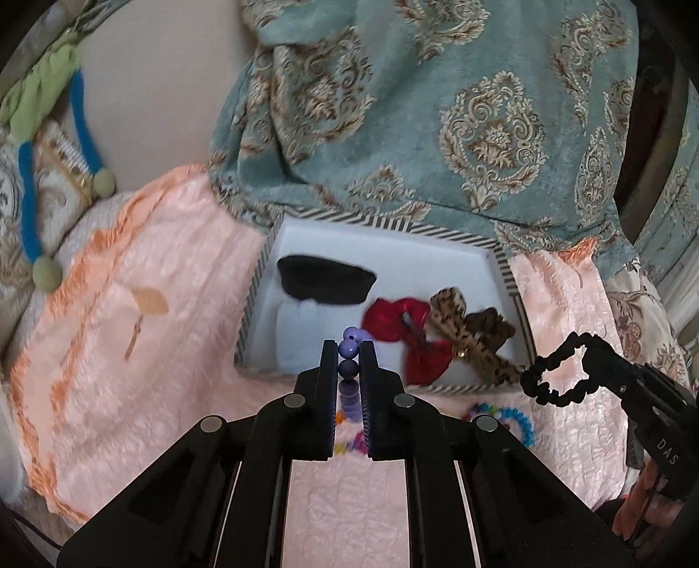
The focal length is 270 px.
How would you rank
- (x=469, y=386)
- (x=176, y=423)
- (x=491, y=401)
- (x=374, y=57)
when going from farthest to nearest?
(x=374, y=57), (x=491, y=401), (x=469, y=386), (x=176, y=423)

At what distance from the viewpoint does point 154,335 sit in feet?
0.84

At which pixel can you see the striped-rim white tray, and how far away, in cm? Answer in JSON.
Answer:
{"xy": [386, 224], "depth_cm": 36.8}

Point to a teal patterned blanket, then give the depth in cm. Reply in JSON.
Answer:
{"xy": [437, 109], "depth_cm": 34.1}

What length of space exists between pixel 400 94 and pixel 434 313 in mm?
326

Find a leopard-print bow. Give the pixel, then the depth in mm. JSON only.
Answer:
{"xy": [455, 323], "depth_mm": 282}

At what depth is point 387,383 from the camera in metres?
0.09

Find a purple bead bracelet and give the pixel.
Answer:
(348,348)

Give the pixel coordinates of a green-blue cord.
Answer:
[31, 197]

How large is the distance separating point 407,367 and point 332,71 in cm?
43.5

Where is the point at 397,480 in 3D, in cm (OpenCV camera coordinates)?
(4.7, 17.7, 19.7)

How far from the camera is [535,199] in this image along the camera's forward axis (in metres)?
0.40

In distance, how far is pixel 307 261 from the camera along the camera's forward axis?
0.935ft

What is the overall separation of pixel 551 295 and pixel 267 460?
0.49 metres

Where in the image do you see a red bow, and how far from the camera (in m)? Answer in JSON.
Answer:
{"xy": [402, 328], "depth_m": 0.282}

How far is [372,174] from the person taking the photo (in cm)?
41.0

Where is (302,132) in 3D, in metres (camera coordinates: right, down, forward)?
(-0.068, -0.238, 0.366)

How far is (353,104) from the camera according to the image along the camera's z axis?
0.33 m

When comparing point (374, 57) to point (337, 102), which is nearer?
point (374, 57)

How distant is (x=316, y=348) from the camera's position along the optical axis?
24.1 cm

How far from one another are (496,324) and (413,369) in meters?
0.13

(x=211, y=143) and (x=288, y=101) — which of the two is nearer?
(x=288, y=101)

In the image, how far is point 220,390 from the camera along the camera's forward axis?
0.747 feet
